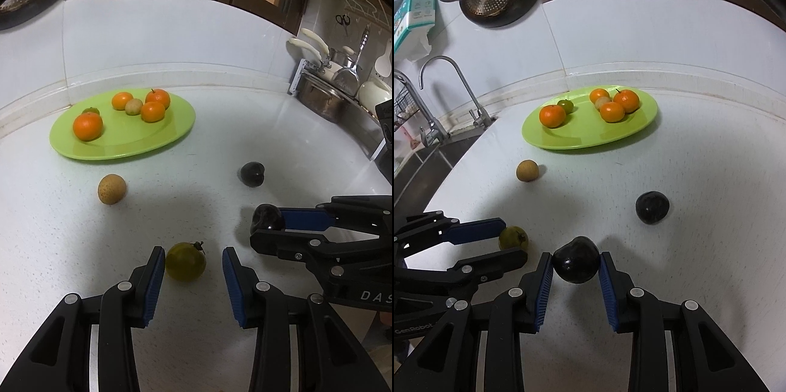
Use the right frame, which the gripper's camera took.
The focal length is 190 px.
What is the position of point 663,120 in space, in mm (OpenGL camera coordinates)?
(113, 116, -254)

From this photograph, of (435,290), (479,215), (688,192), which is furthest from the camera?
(479,215)

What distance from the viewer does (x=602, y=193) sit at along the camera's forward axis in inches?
7.32

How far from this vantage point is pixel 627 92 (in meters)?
0.25

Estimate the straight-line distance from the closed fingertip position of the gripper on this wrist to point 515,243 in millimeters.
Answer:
55

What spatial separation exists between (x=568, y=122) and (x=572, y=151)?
7.7 centimetres

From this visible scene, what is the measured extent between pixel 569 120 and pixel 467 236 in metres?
0.23

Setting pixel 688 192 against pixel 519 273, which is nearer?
pixel 519 273

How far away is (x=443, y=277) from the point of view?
0.07m

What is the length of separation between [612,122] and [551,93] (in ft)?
0.81

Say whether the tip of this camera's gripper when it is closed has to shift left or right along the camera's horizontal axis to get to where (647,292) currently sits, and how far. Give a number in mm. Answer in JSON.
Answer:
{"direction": "right", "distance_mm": 37}

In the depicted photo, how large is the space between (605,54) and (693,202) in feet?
1.16

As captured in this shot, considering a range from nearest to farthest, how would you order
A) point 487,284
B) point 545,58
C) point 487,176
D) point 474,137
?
1. point 487,284
2. point 487,176
3. point 545,58
4. point 474,137

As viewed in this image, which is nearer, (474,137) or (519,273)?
(519,273)

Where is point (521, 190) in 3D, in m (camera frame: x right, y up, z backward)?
(-0.082, 0.007, -0.212)

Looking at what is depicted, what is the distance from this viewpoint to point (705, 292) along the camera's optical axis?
0.352 ft

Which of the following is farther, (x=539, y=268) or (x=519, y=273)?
(x=519, y=273)

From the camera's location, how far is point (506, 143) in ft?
0.98

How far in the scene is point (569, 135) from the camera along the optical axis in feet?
0.84

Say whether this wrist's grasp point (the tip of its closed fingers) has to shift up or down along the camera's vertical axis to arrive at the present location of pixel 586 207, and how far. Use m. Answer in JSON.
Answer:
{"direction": "up", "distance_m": 0.033}

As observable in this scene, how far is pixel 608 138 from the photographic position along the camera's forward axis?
0.21m

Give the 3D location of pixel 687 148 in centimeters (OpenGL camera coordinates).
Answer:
(12.4, 6.1, -20.6)

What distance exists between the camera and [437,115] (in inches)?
21.08

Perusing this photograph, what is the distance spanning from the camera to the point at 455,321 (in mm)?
46

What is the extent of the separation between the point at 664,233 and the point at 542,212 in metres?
0.12

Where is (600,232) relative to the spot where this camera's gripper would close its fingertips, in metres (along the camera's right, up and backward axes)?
(0.018, 0.014, -0.033)

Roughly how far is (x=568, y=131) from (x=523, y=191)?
118 millimetres
